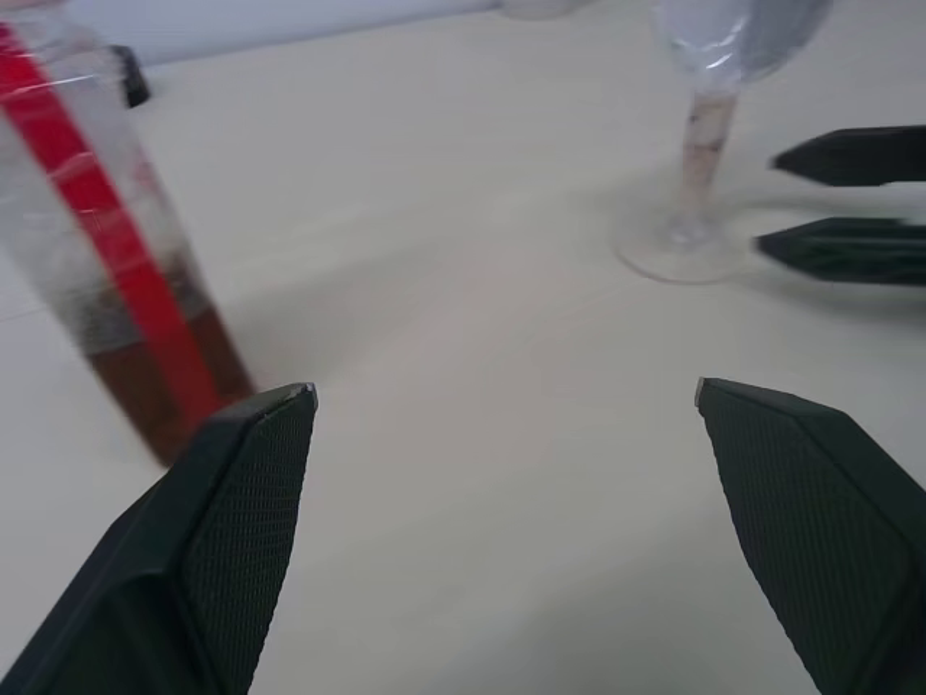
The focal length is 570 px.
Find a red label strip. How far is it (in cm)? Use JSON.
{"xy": [31, 102], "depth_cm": 12.9}
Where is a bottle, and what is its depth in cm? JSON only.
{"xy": [91, 230], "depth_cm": 14.9}
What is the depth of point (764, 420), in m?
0.082
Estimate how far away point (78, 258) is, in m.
0.151
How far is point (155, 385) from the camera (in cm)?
18.4
